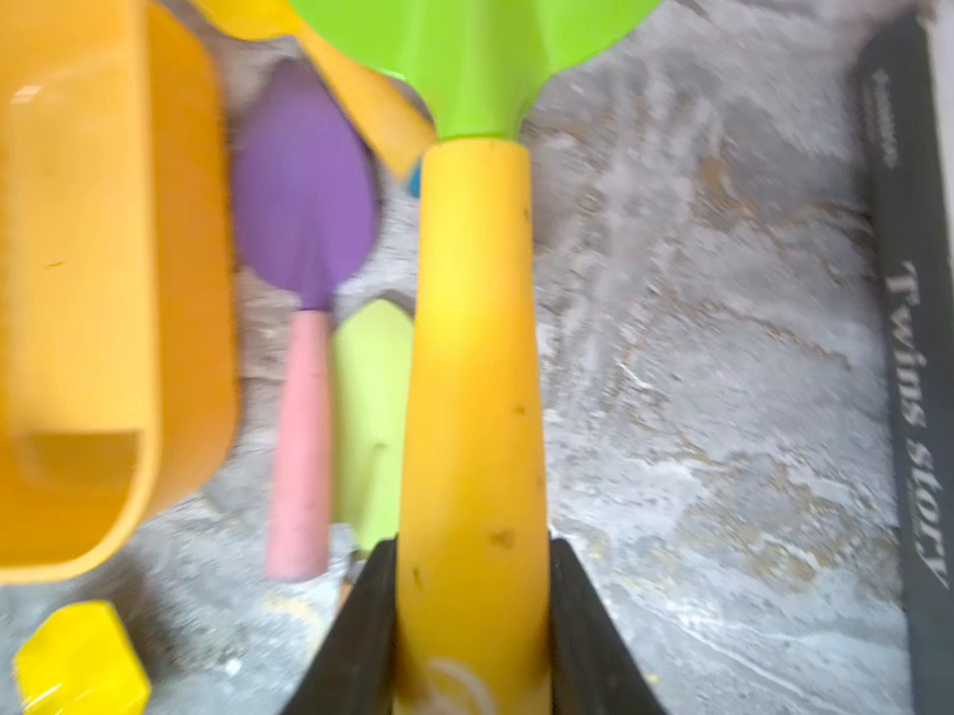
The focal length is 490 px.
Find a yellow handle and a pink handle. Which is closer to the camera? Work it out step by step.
Yellow handle: pixel (471, 561), depth ≈ 6.1 cm
Pink handle: pixel (300, 512), depth ≈ 20.0 cm
Depths: 6.1 < 20.0
Answer: yellow handle
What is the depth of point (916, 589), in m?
0.173
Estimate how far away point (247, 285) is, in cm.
25.1
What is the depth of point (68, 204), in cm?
27.7
